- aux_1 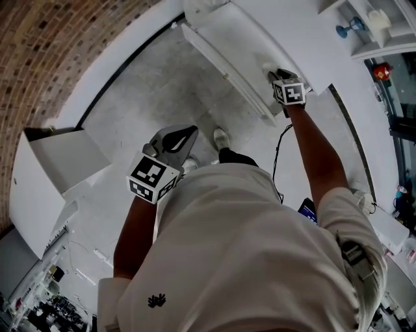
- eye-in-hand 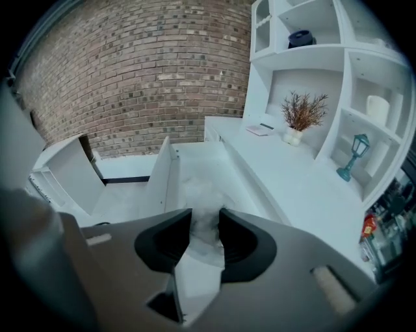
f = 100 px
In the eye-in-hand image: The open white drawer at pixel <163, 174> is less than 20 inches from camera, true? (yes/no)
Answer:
yes
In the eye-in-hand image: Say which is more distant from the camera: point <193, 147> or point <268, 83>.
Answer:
point <268, 83>
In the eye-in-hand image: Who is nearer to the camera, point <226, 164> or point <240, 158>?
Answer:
point <240, 158>
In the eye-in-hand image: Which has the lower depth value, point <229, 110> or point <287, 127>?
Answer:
point <287, 127>
